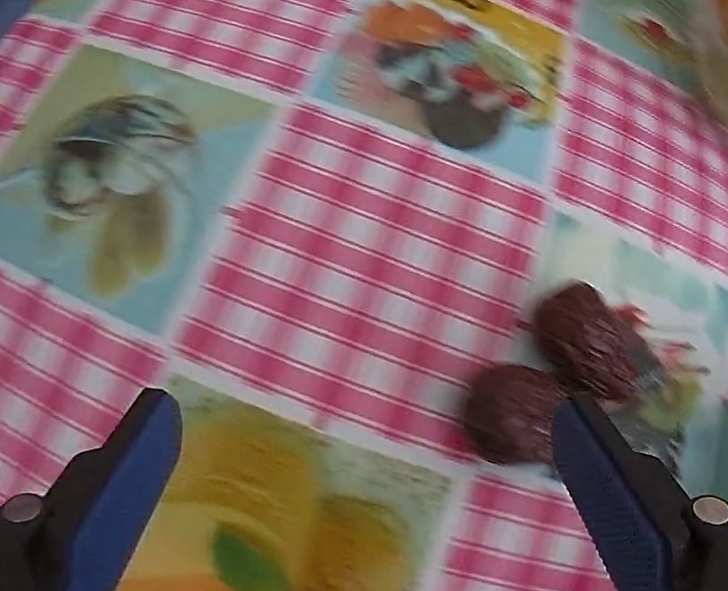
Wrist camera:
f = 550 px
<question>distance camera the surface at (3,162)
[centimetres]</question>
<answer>20 centimetres</answer>
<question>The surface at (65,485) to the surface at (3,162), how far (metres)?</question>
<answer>0.20 metres</answer>
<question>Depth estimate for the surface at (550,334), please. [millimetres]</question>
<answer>197 millimetres</answer>
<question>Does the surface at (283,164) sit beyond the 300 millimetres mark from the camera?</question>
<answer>no</answer>
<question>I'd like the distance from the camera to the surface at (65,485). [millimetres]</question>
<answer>74 millimetres</answer>
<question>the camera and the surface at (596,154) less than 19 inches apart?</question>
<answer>yes</answer>
